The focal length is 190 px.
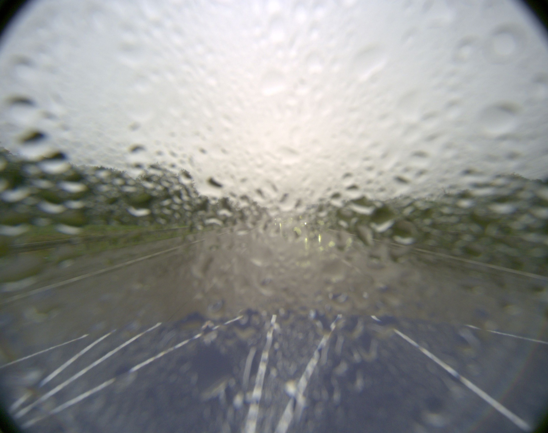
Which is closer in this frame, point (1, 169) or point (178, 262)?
point (178, 262)

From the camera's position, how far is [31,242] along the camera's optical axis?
10692 millimetres

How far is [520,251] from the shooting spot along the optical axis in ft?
18.1

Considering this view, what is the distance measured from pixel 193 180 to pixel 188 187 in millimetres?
3914

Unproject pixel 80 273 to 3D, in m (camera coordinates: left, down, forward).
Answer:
(6.34, 1.79, 6.25)

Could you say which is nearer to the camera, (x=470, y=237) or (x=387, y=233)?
(x=470, y=237)

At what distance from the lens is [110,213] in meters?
63.5

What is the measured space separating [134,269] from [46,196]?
64.3 metres

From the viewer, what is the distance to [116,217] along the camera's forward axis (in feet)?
204

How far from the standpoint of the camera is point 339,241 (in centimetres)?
1186

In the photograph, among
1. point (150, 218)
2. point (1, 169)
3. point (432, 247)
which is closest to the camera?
point (432, 247)

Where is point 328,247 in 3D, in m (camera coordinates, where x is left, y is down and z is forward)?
(-2.73, 1.46, 9.88)

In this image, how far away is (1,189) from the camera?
32959mm

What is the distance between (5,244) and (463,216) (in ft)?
77.0

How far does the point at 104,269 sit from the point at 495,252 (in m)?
13.0

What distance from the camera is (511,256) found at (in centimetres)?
557

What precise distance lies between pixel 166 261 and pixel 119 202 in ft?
215

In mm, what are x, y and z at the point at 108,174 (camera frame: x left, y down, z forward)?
(50791, -13562, 58721)

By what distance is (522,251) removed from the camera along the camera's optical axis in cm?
545

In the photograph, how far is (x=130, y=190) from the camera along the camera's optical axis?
6368cm

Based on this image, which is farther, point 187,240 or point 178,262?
point 187,240

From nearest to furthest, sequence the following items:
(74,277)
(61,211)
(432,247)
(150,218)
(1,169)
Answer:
(74,277) < (432,247) < (1,169) < (61,211) < (150,218)

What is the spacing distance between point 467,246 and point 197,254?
10737 millimetres
